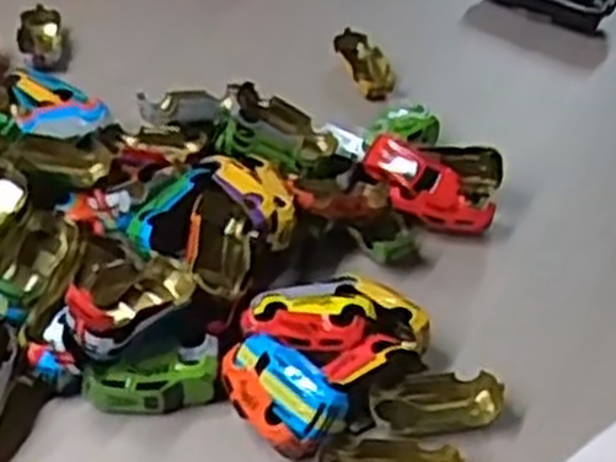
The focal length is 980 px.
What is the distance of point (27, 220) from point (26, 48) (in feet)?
0.71

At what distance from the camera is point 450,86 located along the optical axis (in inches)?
28.70

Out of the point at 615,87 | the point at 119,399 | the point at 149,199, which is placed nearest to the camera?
the point at 119,399

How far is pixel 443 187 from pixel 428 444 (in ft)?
0.53

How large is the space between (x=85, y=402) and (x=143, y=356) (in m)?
0.04

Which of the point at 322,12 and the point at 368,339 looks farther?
the point at 322,12

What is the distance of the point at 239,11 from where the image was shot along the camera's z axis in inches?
29.34

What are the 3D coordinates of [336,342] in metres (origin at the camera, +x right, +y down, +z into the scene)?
(0.014, 0.055, 0.482)

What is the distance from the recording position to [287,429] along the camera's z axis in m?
0.44

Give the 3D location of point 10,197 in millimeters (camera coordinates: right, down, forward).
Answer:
(-154, -17, 530)

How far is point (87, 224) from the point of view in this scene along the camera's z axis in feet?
1.80

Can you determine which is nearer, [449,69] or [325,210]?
[325,210]

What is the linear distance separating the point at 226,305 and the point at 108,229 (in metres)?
0.09

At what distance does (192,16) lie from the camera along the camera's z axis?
756mm

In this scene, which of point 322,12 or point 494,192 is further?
point 322,12

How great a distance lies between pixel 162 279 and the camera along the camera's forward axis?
1.603 ft

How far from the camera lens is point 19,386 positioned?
48.5 centimetres

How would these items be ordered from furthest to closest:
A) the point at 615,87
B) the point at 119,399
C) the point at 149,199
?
the point at 615,87 > the point at 149,199 > the point at 119,399

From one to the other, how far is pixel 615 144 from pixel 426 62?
0.529 ft

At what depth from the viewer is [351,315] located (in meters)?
0.49

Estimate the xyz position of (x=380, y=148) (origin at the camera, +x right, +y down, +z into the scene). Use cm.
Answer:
(4.2, -4.8, 57.0)

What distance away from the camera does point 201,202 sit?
0.54 metres

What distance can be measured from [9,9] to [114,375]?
0.37 m
